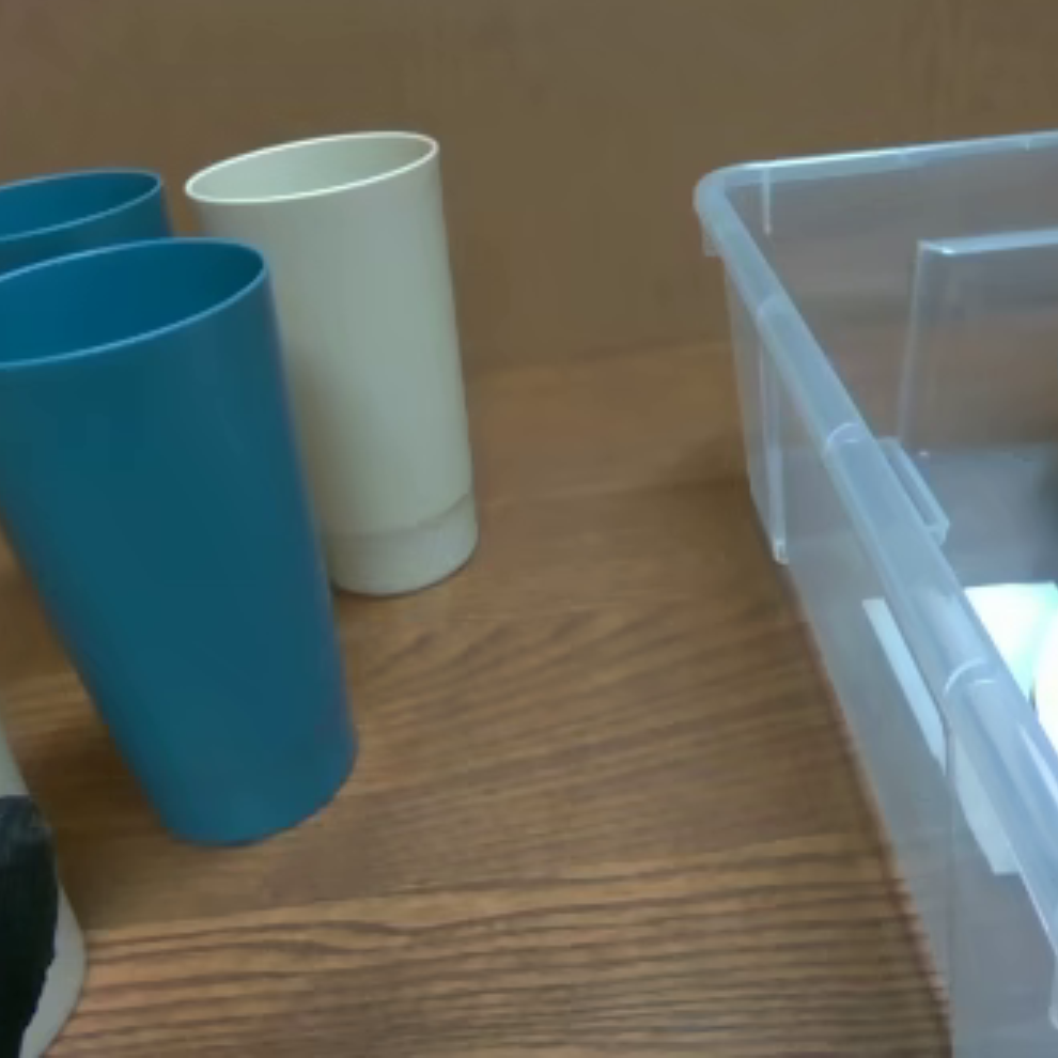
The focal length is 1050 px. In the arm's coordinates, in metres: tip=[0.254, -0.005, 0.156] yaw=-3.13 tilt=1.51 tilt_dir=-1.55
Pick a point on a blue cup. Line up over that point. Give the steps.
Blue cup: pixel (97, 363)
Where the gripper would land: below the picture
Error right in the picture ≈ -0.106 m
Error up in the picture ≈ 0.147 m
Picture right, in the arm's axes = (cos(yaw), sin(yaw)) = (cos(-3.13), sin(-3.13)) = (-1.000, -0.012)
Picture up, in the arm's axes = (-sin(yaw), cos(yaw)) = (0.012, -1.000)
Move = error right · picture right + error up · picture up = -0.106 · (-1.000, -0.012) + 0.147 · (0.012, -1.000) = (0.108, -0.146) m
Target = tip + move = (0.254, -0.005) + (0.108, -0.146) = (0.362, -0.151) m
Length of the move = √(0.108² + (-0.146)²) = 0.182 m
Already lined up (within 0.02 m)? 0.182 ≥ 0.02, so no
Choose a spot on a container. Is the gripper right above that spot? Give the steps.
Container: pixel (915, 258)
Where the gripper would land: below the picture
Error right in the picture ≈ 0.135 m
Error up in the picture ≈ 0.361 m
Picture right, in the arm's axes = (cos(yaw), sin(yaw)) = (cos(-3.13), sin(-3.13)) = (-1.000, -0.012)
Picture up, in the arm's axes = (-sin(yaw), cos(yaw)) = (0.012, -1.000)
Move = error right · picture right + error up · picture up = 0.135 · (-1.000, -0.012) + 0.361 · (0.012, -1.000) = (-0.131, -0.363) m
Target = tip + move = (0.254, -0.005) + (-0.131, -0.363) = (0.123, -0.368) m
Length of the move = √((-0.131)² + (-0.363)²) = 0.386 m
Lined up (within 0.02 m)? 0.386 ≥ 0.02, so no
